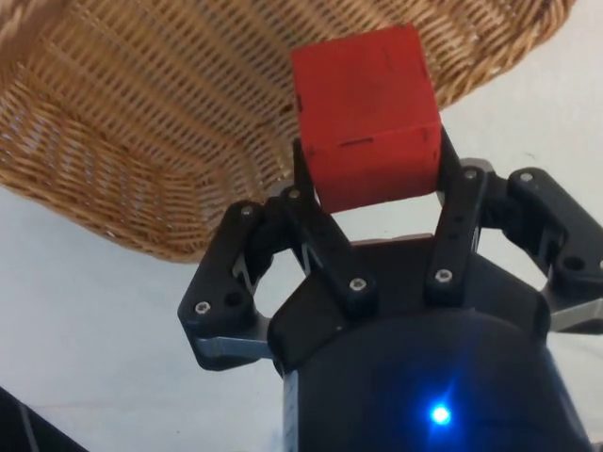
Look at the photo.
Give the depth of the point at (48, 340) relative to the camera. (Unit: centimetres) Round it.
55 cm
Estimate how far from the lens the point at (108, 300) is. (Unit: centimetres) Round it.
51 cm
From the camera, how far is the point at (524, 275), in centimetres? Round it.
55 cm
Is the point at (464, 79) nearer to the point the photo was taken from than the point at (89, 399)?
Yes
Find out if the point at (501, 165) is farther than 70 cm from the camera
No
